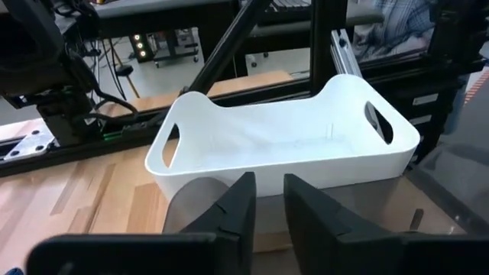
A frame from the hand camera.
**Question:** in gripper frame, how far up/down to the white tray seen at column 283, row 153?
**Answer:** 5.8 centimeters down

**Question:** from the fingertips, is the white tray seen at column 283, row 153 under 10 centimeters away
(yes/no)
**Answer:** No

